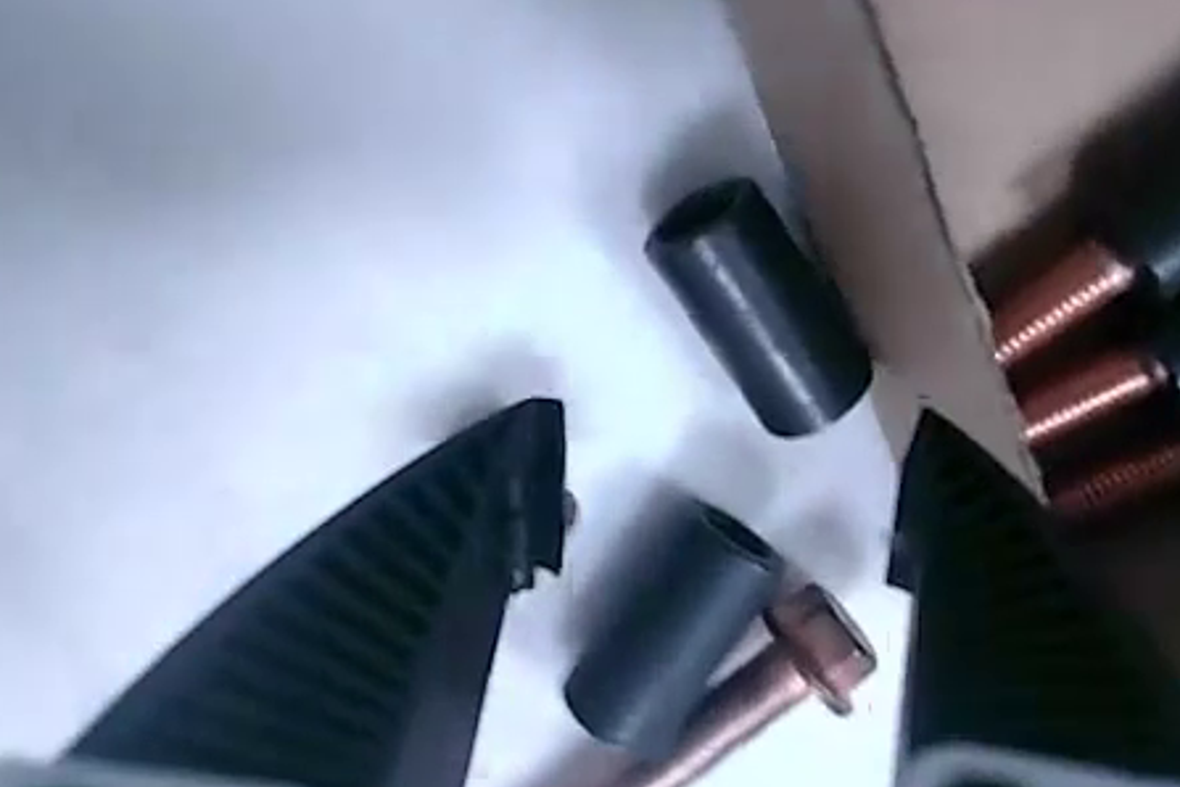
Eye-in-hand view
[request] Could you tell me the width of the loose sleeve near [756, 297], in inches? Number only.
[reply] 0.7
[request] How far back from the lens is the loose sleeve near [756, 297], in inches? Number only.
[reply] 6.1
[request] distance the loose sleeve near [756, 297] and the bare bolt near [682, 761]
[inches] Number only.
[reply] 2.9
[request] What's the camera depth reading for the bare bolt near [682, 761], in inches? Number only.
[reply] 7.0
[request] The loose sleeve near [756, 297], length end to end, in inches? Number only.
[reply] 1.5
